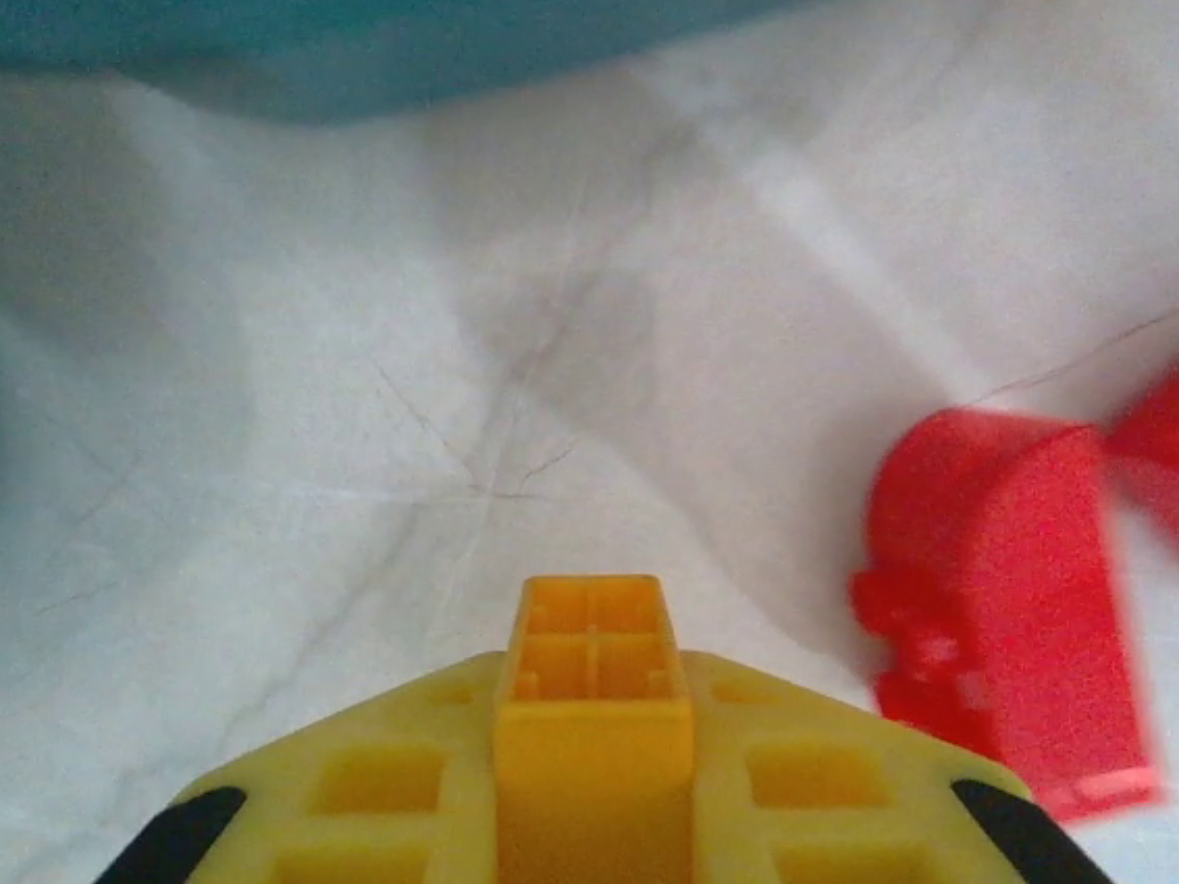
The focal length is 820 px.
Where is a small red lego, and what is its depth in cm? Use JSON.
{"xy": [988, 593], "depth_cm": 9.5}
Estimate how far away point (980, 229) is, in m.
0.124
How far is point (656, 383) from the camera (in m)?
0.123
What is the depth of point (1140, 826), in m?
0.130
